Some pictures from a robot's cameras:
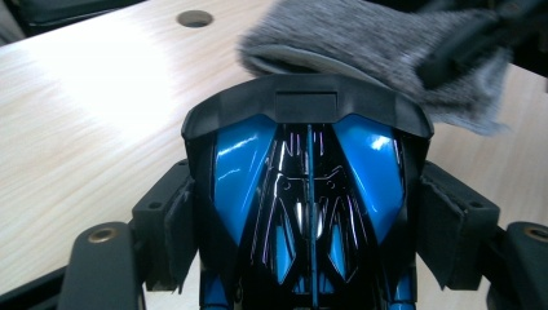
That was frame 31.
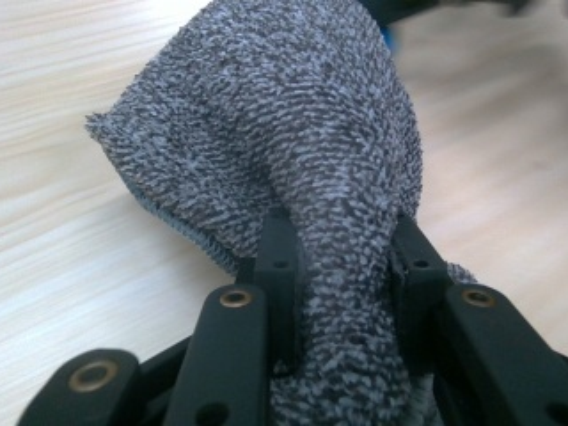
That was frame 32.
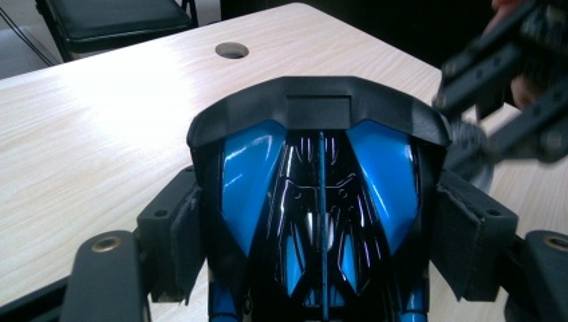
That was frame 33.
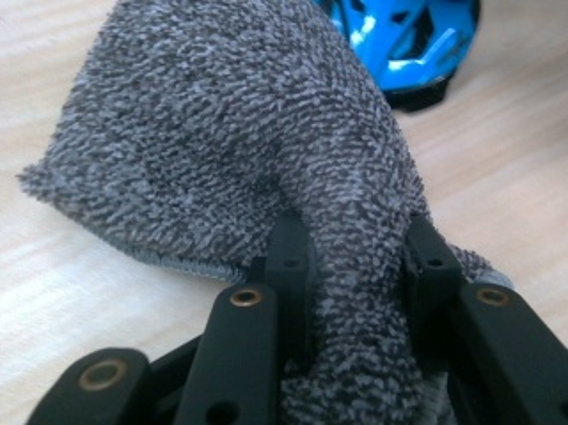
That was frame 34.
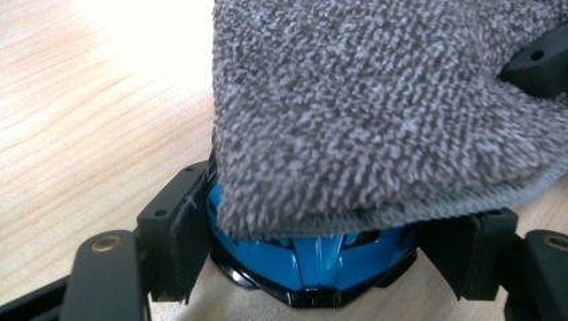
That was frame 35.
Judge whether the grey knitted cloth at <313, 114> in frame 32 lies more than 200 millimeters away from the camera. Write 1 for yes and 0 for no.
0
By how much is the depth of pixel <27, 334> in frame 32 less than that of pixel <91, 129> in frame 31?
117 millimeters.
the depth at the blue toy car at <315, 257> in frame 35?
74 millimeters.
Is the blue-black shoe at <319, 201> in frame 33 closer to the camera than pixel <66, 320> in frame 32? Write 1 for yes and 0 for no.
1
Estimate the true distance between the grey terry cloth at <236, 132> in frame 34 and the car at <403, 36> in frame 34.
72 millimeters.
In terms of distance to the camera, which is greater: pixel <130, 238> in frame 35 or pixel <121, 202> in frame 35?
Pixel <121, 202> in frame 35.
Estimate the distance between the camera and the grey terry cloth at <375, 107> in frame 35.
77 millimeters.
